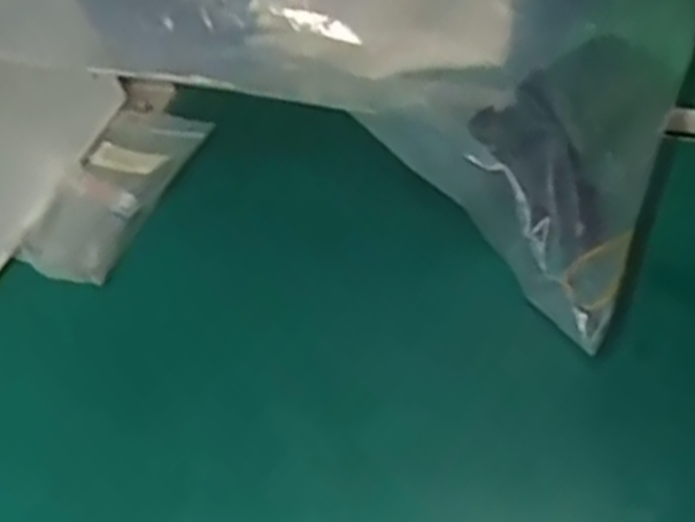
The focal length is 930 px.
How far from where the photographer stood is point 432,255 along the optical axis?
0.459m

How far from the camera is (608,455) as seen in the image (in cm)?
39.0

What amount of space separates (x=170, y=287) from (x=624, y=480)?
240mm

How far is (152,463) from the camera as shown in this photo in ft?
1.368

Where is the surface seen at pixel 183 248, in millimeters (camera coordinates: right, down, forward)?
(-87, -6, 498)

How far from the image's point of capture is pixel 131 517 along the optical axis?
0.404 meters

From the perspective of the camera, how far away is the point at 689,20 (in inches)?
20.15

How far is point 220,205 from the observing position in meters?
0.512

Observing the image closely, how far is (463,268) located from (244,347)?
0.113 metres

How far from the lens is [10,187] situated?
0.537 m

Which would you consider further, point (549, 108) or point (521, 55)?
point (521, 55)

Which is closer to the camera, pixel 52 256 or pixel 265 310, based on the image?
pixel 265 310

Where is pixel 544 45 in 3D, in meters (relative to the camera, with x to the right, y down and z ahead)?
(0.121, -0.132, 0.566)

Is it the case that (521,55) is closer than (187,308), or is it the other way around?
(187,308)

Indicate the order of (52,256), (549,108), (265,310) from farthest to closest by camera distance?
(52,256), (265,310), (549,108)

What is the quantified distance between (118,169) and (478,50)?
0.783 ft

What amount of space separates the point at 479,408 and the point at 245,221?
0.539ft

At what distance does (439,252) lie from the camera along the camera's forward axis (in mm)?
459

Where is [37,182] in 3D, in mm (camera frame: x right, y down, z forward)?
(-180, -46, 547)

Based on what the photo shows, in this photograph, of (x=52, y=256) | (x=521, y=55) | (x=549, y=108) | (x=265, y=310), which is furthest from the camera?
(x=521, y=55)

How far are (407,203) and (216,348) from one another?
12.1cm

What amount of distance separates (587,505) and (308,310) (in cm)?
16.1

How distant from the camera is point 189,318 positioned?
1.529ft
